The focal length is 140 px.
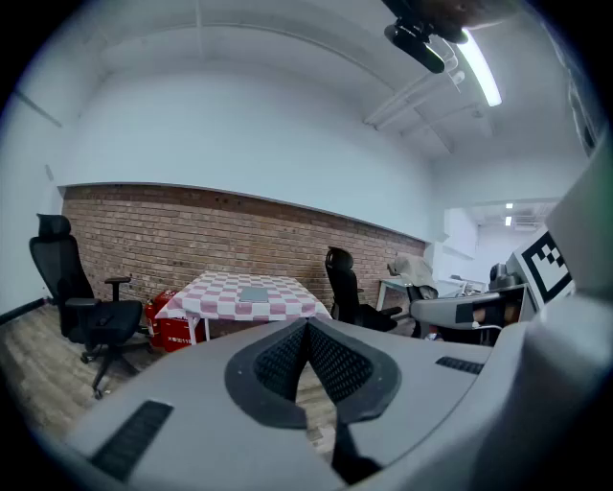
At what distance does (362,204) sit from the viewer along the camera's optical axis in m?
1.484

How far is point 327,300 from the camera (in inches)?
60.69

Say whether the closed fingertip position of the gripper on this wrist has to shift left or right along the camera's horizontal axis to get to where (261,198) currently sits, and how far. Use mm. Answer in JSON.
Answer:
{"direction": "left", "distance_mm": 368}

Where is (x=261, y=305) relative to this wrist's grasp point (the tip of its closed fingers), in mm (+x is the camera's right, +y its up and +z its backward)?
(-230, -242, -585)

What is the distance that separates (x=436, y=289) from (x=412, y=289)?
0.224 meters

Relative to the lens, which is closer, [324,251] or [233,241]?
[233,241]

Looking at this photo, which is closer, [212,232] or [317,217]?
[212,232]

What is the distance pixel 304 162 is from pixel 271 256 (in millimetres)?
915

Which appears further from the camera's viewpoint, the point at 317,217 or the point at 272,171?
the point at 317,217

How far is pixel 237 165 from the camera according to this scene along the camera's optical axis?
1.016 m

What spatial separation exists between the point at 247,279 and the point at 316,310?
600 mm

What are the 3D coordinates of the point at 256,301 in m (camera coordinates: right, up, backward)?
(-0.254, -0.280, -0.703)

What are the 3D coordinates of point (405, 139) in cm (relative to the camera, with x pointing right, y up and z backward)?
(165.4, 178.6, -178.3)

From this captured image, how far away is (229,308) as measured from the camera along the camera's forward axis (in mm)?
636

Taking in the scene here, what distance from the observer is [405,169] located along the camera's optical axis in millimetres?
1768

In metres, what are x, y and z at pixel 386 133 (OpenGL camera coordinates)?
(1.162, 1.635, -1.606)

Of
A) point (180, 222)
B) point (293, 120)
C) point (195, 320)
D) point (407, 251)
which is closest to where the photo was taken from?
point (195, 320)

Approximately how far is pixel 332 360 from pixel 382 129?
2531 millimetres

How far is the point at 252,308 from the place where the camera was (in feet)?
2.222

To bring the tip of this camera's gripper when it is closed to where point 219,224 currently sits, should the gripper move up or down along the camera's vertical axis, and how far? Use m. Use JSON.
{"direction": "up", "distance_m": 0.246}

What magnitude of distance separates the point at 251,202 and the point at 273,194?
0.744 feet

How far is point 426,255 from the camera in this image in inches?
87.86

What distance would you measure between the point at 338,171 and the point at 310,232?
2.266 feet

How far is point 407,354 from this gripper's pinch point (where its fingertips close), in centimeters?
7.2

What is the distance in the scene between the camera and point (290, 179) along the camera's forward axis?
118.5cm

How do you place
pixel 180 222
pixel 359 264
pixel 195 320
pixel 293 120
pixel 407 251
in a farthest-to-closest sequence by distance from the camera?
pixel 407 251 → pixel 359 264 → pixel 293 120 → pixel 180 222 → pixel 195 320

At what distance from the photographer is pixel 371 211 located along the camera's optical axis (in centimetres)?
153.4
